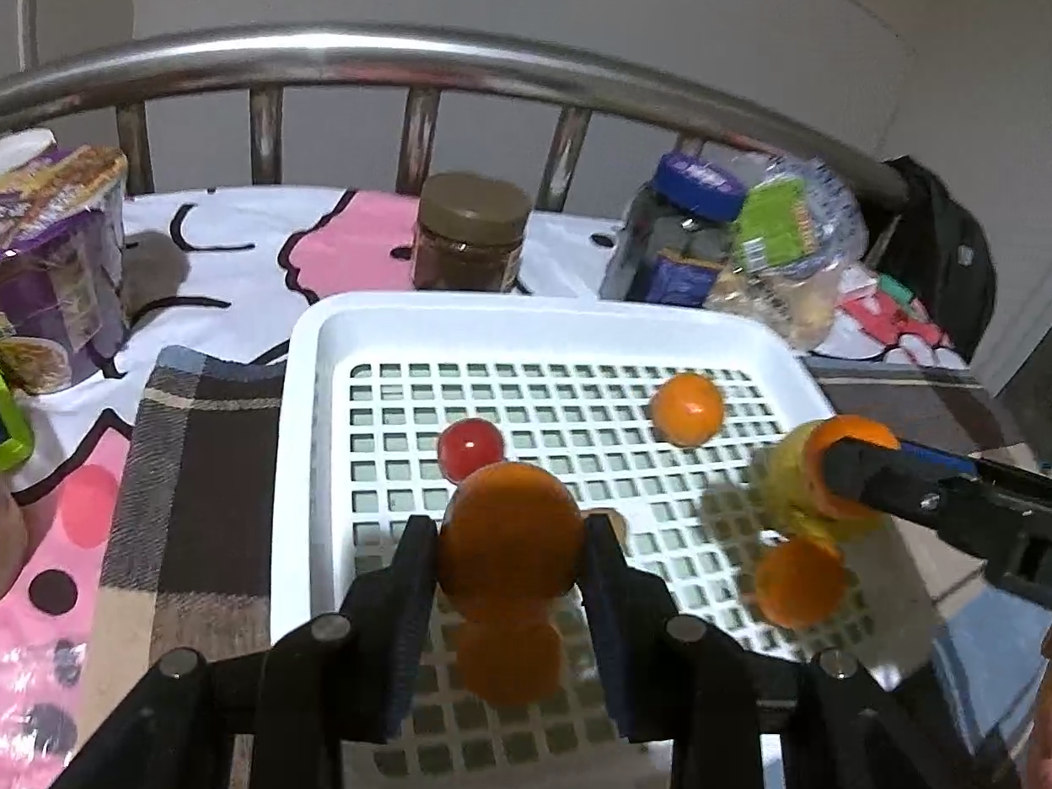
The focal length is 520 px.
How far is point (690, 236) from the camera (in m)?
0.30
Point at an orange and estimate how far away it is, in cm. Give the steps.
Location: (689, 403)
Edges: (665, 382), (710, 437)
Size in pixels = sqrt((710 - 665)^2 + (437 - 382)^2) = 71 px
True size: about 3.8 cm
Distance = focal length * true size / size in pixels = 520 * 3.8 / 71 = 27.8 cm
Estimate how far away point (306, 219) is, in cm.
37.2
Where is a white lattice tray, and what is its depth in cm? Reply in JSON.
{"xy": [473, 780], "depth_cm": 14.5}
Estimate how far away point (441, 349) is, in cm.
28.2
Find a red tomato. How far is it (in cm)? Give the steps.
Location: (469, 445)
Edges: (438, 462), (498, 431)
Size in pixels = sqrt((498 - 438)^2 + (462 - 431)^2) = 68 px
True size: about 2.9 cm
Distance = focal length * true size / size in pixels = 520 * 2.9 / 68 = 22.2 cm
